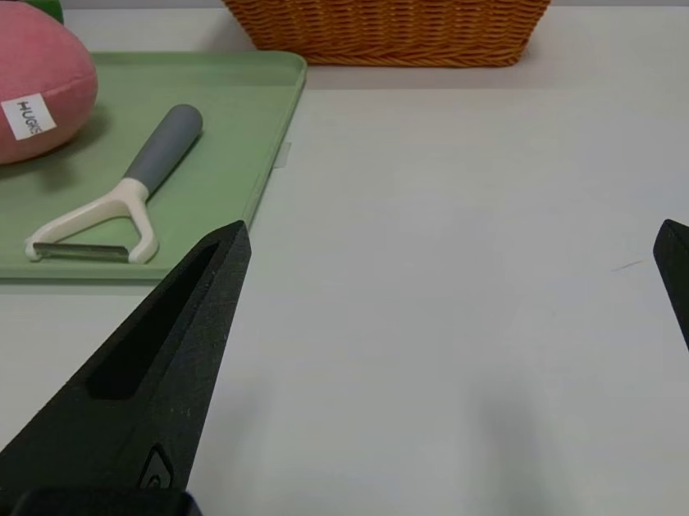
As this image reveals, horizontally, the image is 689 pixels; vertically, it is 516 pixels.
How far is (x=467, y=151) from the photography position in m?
0.34

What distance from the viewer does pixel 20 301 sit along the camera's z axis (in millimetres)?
274

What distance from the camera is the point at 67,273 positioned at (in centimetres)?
27.9

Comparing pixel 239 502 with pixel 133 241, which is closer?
pixel 239 502

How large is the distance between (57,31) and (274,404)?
27.7 cm

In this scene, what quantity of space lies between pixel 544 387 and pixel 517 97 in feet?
0.86

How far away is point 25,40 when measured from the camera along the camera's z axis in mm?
328

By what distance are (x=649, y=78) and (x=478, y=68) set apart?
0.14m

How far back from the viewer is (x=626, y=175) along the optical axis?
0.31 metres

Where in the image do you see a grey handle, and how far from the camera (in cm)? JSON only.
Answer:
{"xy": [166, 151], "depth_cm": 33.9}

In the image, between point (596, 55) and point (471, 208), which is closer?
point (471, 208)

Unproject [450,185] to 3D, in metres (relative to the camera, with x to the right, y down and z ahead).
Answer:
(0.065, -0.044, 0.318)

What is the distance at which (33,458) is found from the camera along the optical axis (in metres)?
0.07

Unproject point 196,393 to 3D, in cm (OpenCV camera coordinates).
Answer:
(-2.4, 2.3, 9.2)

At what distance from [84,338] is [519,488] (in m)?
0.20

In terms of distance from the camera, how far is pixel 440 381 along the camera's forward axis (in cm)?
21.6

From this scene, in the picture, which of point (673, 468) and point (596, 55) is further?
point (596, 55)

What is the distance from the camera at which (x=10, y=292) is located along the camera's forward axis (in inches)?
10.99
